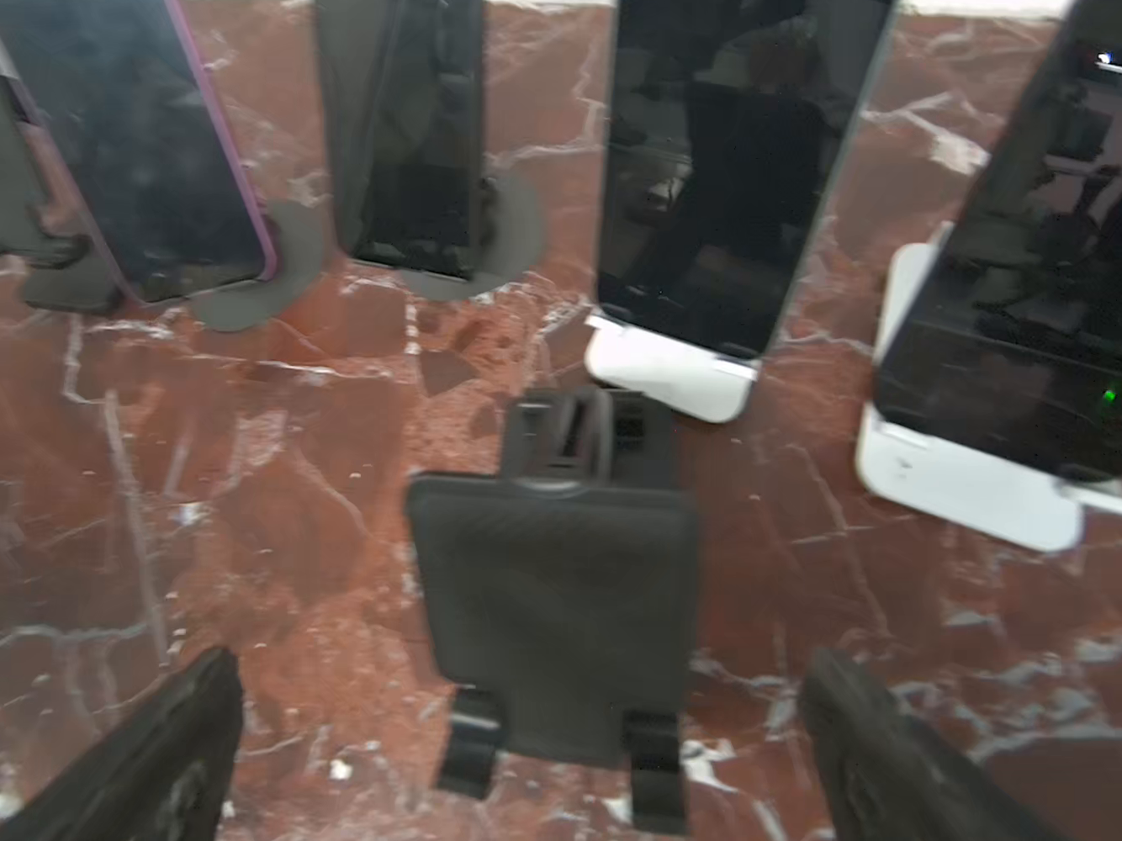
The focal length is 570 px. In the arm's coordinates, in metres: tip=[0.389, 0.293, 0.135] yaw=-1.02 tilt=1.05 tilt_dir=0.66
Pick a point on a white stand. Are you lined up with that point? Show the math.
White stand: at (701, 382)
Going straight down, the gripper lands at: (570, 700)
Offset right in the picture ≈ 0.053 m
Offset up in the picture ≈ 0.108 m
Picture right, in the arm's axes = (cos(yaw), sin(yaw)) = (cos(-1.02), sin(-1.02)) = (0.523, -0.852)
Picture up, in the arm's axes = (-sin(yaw), cos(yaw)) = (0.852, 0.523)
Move = offset right × picture right + offset up × picture up = 0.053 × (0.523, -0.852) + 0.108 × (0.852, 0.523) = (0.120, 0.011) m
New position = tip + move = (0.389, 0.293) + (0.120, 0.011) = (0.509, 0.304) m
Distance to move = √(0.120² + 0.011²) = 0.121 m
Lined up (within 0.02 m)? 0.121 ≥ 0.02, so no
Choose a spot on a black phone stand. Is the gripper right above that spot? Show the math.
Black phone stand: at (561, 543)
Going straight down, the gripper lands at: (570, 700)
Offset right in the picture ≈ 0.004 m
Offset up in the picture ≈ 0.027 m
Picture right, in the arm's axes = (cos(yaw), sin(yaw)) = (cos(-1.02), sin(-1.02)) = (0.523, -0.852)
Picture up, in the arm's axes = (-sin(yaw), cos(yaw)) = (0.852, 0.523)
Move = offset right × picture right + offset up × picture up = 0.004 × (0.523, -0.852) + 0.027 × (0.852, 0.523) = (0.025, 0.011) m
New position = tip + move = (0.389, 0.293) + (0.025, 0.011) = (0.414, 0.304) m
Distance to move = √(0.025² + 0.011²) = 0.027 m
Lined up (within 0.02 m)? 0.027 ≥ 0.02, so no
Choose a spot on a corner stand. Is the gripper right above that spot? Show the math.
Corner stand: at (516, 242)
Going straight down, the gripper lands at: (570, 700)
Offset right in the picture ≈ -0.026 m
Offset up in the picture ≈ 0.197 m
Picture right, in the arm's axes = (cos(yaw), sin(yaw)) = (cos(-1.02), sin(-1.02)) = (0.523, -0.852)
Picture up, in the arm's axes = (-sin(yaw), cos(yaw)) = (0.852, 0.523)
Move = offset right × picture right + offset up × picture up = -0.026 × (0.523, -0.852) + 0.197 × (0.852, 0.523) = (0.154, 0.125) m
New position = tip + move = (0.389, 0.293) + (0.154, 0.125) = (0.543, 0.418) m
Distance to move = √(0.154² + 0.125²) = 0.198 m
Lined up (within 0.02 m)? 0.198 ≥ 0.02, so no
